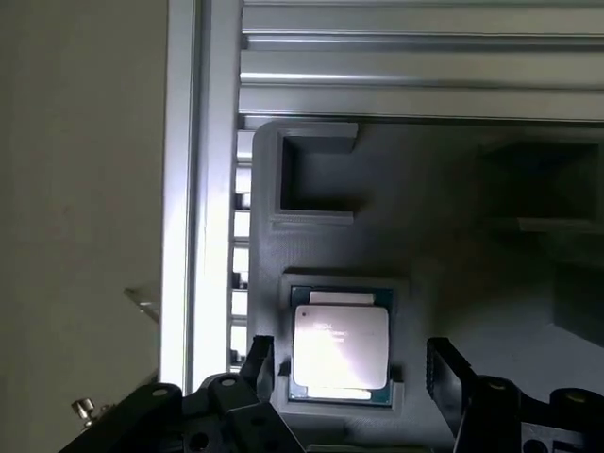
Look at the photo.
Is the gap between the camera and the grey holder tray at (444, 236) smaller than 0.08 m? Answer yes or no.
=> No.
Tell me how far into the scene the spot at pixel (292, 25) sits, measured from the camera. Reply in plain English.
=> Seen from the camera, the spot at pixel (292, 25) lies at a depth of 0.179 m.
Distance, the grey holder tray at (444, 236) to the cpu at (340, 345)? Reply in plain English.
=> The distance separating the grey holder tray at (444, 236) and the cpu at (340, 345) is roughly 0.069 m.
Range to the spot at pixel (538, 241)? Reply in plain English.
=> From the lens, the spot at pixel (538, 241) is about 0.168 m away.
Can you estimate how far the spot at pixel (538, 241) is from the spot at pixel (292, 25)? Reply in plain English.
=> The distance separating the spot at pixel (292, 25) and the spot at pixel (538, 241) is roughly 0.154 m.
